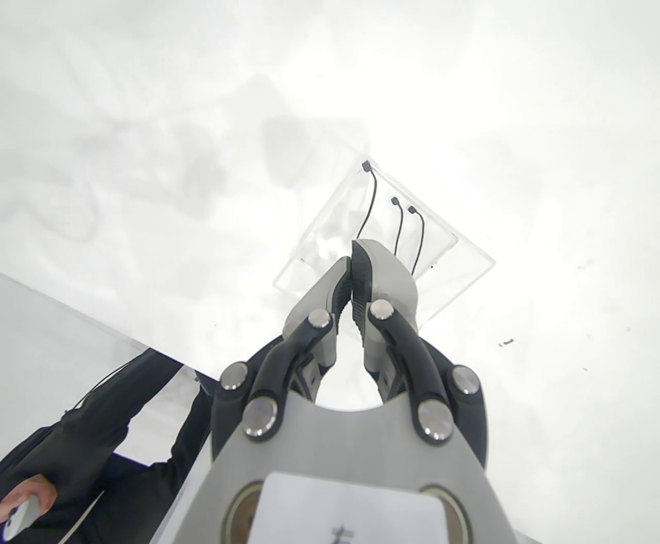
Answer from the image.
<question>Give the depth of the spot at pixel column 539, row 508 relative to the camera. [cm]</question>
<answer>28.0 cm</answer>
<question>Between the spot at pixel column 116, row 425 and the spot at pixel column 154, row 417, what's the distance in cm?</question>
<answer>104.5 cm</answer>
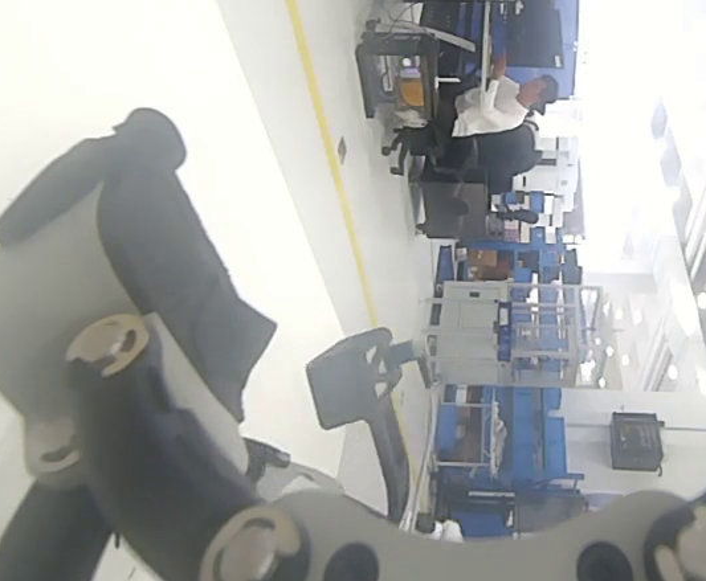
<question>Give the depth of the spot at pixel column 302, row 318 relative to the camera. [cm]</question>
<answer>78.7 cm</answer>
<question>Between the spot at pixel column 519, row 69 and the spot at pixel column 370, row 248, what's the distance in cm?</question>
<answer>148.0 cm</answer>
